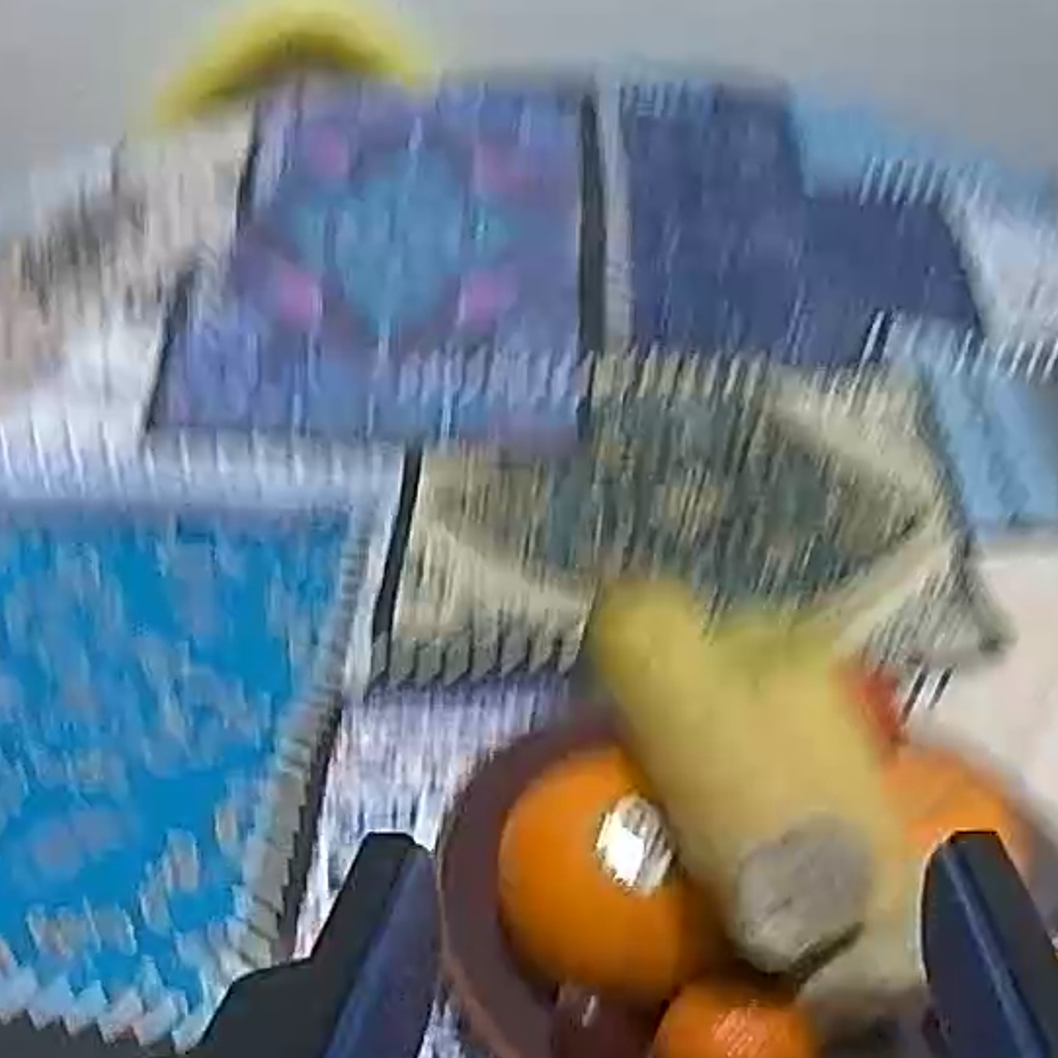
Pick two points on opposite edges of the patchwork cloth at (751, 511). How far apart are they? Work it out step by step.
Actual size: about 23.6 cm
Opposite edges: (406, 522), (955, 505)
Apparent size = sqrt((955 - 406)^2 + (522 - 505)^2) = 549 px
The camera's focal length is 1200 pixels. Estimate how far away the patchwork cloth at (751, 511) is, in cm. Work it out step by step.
Distance from the camera = focal length * actual size / apparent size = 1200 * 23.6 / 549 = 51.6 cm
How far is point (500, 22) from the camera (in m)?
1.332
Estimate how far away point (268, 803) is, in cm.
33.5
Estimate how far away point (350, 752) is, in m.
0.358
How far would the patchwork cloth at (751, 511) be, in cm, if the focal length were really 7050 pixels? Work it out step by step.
Distance from the camera = focal length * actual size / apparent size = 7050 * 23.6 / 549 = 303.1 cm
